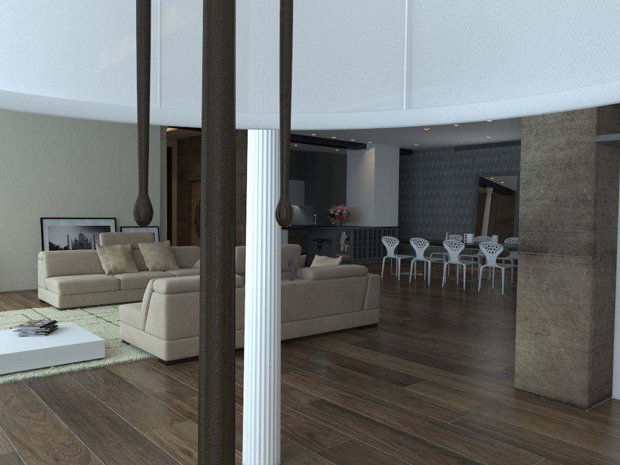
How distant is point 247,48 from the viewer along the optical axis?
0.60 m

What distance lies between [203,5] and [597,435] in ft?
11.7

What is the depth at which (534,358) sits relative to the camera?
3754mm

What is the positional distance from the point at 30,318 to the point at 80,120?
3889 millimetres

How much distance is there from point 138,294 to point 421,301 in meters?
3.95

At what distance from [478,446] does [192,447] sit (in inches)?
61.2

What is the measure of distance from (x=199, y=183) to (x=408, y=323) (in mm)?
7563

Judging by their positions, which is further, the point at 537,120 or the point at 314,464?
the point at 537,120

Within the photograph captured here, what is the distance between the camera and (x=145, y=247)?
785 centimetres

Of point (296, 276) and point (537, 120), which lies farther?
point (296, 276)

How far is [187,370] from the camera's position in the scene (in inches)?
168

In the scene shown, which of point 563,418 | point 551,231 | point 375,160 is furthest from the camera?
point 375,160

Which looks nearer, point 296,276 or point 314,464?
point 314,464

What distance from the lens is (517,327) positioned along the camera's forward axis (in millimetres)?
3849

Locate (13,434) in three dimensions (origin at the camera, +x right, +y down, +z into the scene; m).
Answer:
(-1.66, 1.13, 3.02)

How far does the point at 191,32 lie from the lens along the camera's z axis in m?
0.59

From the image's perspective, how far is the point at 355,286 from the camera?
571cm

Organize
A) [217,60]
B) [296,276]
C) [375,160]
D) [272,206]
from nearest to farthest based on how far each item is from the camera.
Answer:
1. [217,60]
2. [272,206]
3. [296,276]
4. [375,160]

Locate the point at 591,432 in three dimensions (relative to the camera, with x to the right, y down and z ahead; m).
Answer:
(1.65, 1.17, 3.15)

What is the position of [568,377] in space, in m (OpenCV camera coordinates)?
(1.72, 0.97, 3.58)

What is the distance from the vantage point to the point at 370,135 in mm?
11888

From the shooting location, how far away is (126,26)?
1.85 ft

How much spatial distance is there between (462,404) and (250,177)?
216cm
